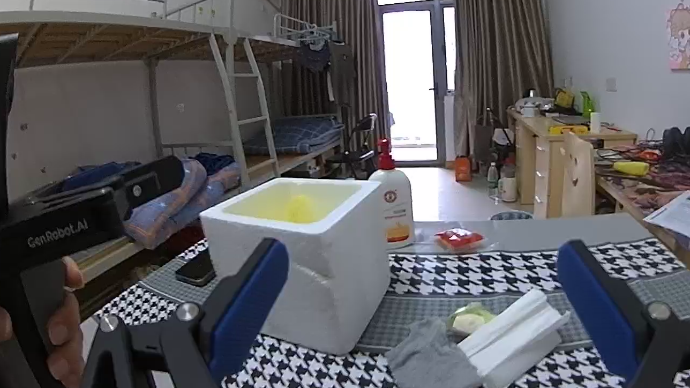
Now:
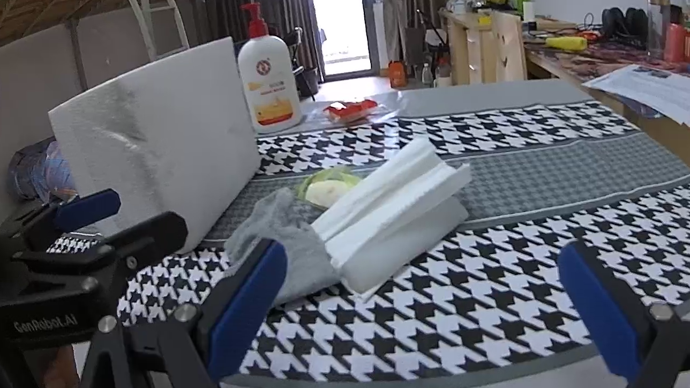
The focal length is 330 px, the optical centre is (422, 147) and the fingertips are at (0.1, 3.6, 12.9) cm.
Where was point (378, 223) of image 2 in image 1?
[510, 350]
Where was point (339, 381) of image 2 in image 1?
out of view
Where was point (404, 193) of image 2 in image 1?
[523, 327]
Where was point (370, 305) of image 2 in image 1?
out of view
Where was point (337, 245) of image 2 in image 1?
[479, 360]
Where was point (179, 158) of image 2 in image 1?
[350, 288]
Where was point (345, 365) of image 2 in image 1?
out of view
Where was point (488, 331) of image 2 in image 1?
out of view
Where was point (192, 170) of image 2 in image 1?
[356, 296]
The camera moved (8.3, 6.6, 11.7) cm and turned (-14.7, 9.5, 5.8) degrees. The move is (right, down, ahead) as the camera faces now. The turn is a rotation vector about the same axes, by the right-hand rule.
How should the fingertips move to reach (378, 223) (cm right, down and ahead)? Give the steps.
In image 1: (510, 350)
Lens distortion: too large to triangulate
Estimated depth: about 21.7 cm
Right of the camera = (x - centre x) * depth / focal length = (378 - 422) * 21.7 / 330 = -2.9 cm
Down from the camera = (y - centre y) * depth / focal length = (223 - 147) * 21.7 / 330 = 5.0 cm
Offset = (right, down, depth) - fingertips = (-2.9, 5.0, 21.7) - (0.1, 3.6, 12.9) = (-3.0, 1.4, 8.8) cm
Between the fingers? no
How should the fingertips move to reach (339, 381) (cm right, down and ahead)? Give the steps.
In image 1: out of view, so can't triangulate
Estimated depth: about 13.7 cm
Right of the camera: about -4.3 cm
Down from the camera: about 12.3 cm
Offset = (right, down, depth) - fingertips = (-4.3, 12.3, 13.7) - (0.1, 3.6, 12.9) = (-4.4, 8.7, 0.8) cm
Between the fingers? no
